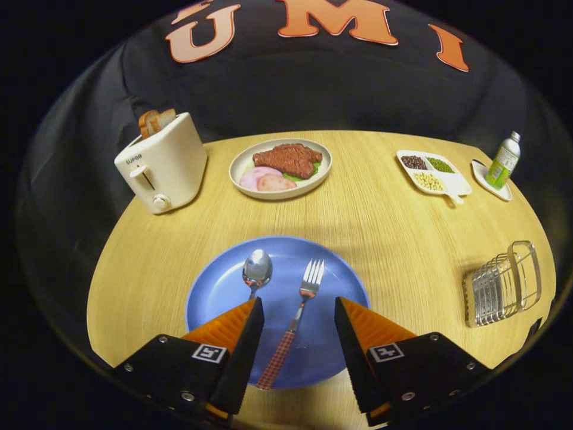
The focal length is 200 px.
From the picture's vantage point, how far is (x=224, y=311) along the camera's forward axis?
19.6 cm

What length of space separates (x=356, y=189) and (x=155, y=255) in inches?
14.88

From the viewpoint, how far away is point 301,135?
517 millimetres

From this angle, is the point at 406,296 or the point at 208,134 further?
the point at 208,134

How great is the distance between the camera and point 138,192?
287 mm

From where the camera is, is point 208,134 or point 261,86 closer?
point 261,86

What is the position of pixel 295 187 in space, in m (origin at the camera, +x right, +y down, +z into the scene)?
(0.016, -0.055, 0.335)

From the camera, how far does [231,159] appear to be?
0.46 metres

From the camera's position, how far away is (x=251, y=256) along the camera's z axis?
0.774 ft

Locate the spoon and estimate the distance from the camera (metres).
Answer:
[256, 270], 0.224 metres

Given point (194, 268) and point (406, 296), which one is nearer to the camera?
point (406, 296)

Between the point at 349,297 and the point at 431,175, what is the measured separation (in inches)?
12.57

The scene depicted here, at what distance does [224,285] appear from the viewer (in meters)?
0.22

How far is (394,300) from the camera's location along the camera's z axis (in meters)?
0.18

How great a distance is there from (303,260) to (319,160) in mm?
241

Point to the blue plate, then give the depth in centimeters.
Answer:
(211, 298), 20.6 centimeters

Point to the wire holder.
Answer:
[501,285]

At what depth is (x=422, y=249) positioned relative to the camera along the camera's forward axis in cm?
22.3

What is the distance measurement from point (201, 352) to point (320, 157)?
1.282 ft

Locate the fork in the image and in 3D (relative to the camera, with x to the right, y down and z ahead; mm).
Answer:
(295, 319), at (8, 130, 184)

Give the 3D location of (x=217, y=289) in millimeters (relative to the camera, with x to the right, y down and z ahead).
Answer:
(-87, 104, 215)
